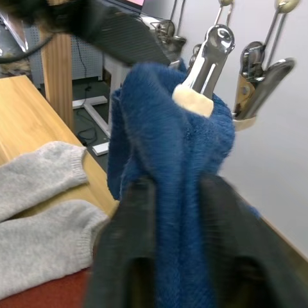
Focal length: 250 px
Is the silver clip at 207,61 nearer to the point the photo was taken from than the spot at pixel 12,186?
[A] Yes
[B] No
[A] Yes
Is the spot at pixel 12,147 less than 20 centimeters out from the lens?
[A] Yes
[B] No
[B] No
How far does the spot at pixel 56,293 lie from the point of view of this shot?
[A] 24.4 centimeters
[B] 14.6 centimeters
[A] 24.4 centimeters
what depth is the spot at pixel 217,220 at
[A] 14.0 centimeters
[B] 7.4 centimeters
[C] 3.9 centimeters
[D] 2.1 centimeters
[B] 7.4 centimeters
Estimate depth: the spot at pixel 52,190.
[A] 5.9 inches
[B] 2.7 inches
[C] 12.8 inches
[C] 12.8 inches
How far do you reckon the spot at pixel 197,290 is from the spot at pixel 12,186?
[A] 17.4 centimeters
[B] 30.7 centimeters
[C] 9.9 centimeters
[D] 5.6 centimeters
[B] 30.7 centimeters
